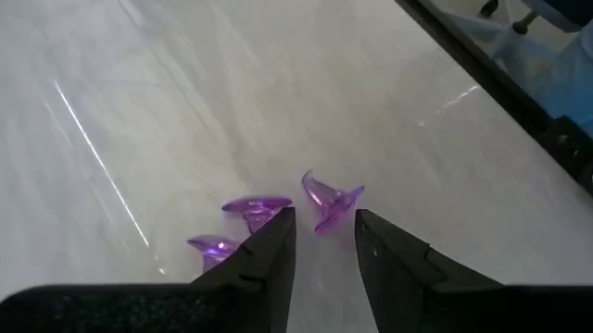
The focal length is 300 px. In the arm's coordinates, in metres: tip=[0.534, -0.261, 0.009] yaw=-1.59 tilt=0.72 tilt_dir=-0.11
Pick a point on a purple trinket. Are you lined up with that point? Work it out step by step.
Purple trinket: pixel (323, 208)
Going straight down, the gripper lands at: (326, 222)
Offset right in the image ≈ -0.001 m
Offset up in the image ≈ 0.005 m
Image right, in the arm's axes = (cos(yaw), sin(yaw)) = (cos(-1.59), sin(-1.59)) = (-0.019, -1.000)
Image up, in the arm's axes = (-sin(yaw), cos(yaw)) = (1.000, -0.019)
Move = offset right × image right + offset up × image up = -0.001 × (-0.019, -1.000) + 0.005 × (1.000, -0.019) = (0.005, 0.001) m
Goal = tip + move = (0.534, -0.261) + (0.005, 0.001) = (0.539, -0.260) m
Length of the move = √(0.005² + 0.001²) = 0.005 m
Lined up (within 0.02 m)? 0.005 < 0.02, so yes
